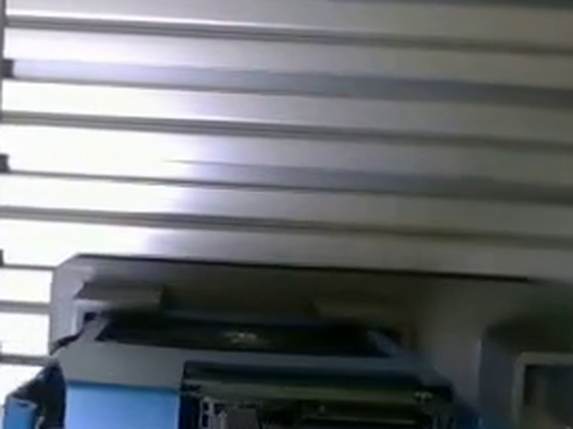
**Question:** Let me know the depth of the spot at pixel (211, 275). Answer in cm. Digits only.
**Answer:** 34.1

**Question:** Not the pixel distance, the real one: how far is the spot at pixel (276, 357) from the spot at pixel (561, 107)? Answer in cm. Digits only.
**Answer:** 19.2

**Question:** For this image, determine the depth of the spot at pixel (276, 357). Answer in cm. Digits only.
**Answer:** 22.5

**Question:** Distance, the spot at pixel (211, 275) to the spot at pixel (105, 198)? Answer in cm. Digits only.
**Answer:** 5.5

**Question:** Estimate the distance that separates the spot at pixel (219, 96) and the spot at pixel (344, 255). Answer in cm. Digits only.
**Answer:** 8.4

